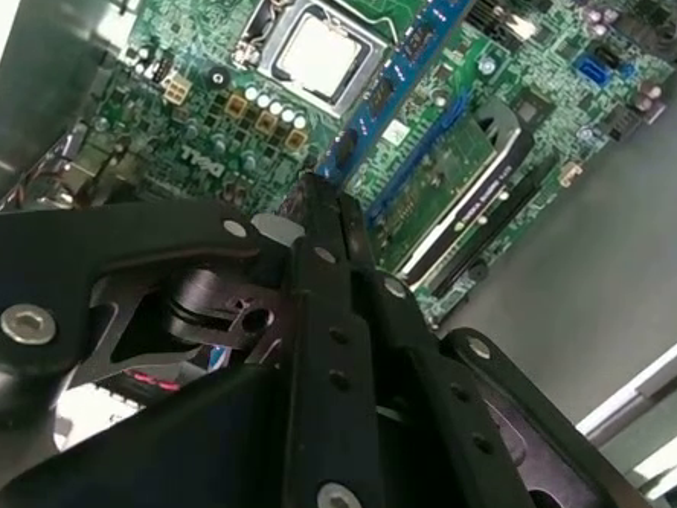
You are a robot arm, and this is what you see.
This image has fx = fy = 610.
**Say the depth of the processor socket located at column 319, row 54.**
301 mm

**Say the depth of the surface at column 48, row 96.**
243 mm

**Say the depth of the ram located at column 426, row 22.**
175 mm

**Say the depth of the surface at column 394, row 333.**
116 mm

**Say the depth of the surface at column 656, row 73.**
315 mm

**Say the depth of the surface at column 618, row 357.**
248 mm

